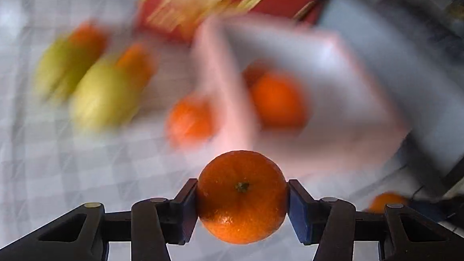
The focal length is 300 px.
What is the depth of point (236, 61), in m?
0.392
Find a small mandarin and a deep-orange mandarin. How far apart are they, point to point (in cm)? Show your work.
Small mandarin: at (191, 122), depth ≈ 26.7 cm
Deep-orange mandarin: at (242, 195), depth ≈ 12.5 cm
Offset in the image plane ≈ 5.3 cm
Depth offset = 26.7 − 12.5 = 14.2 cm
Straight-line distance = √(offset in the image plane² + depth offset²) = √(5.3² + 14.2²) = 15.2 cm
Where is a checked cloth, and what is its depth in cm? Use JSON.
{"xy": [1, 131], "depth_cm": 22.3}
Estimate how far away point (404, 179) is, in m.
0.348
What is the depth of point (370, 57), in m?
0.395
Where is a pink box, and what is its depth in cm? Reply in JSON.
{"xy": [223, 90], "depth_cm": 28.4}
